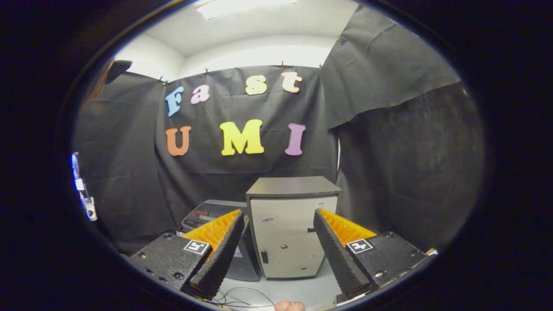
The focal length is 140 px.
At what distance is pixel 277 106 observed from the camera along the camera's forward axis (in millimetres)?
1150

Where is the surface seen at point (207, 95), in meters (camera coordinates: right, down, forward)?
(-0.752, -0.732, 1.142)

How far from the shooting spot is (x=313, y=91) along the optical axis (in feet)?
3.831

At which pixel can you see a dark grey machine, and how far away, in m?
(208, 214), 0.704 m

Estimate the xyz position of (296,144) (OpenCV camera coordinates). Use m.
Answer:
(0.136, -0.130, 1.173)

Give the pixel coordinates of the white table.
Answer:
(319, 289)

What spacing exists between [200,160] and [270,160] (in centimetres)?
68.1

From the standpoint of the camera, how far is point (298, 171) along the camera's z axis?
3.914ft

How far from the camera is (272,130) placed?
117.3 cm

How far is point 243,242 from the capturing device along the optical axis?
0.611m

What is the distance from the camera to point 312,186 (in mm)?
637

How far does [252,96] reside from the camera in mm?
1166

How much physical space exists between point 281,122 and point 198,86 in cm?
106.2

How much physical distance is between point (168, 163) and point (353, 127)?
177.5 centimetres

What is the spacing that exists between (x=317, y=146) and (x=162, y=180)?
1.693 metres

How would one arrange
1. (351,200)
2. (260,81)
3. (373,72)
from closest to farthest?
(373,72)
(351,200)
(260,81)

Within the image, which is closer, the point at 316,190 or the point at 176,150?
the point at 316,190

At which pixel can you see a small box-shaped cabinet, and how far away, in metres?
(287,233), 0.560 metres

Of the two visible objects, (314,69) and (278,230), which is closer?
(278,230)

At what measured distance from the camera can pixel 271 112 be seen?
1.154m
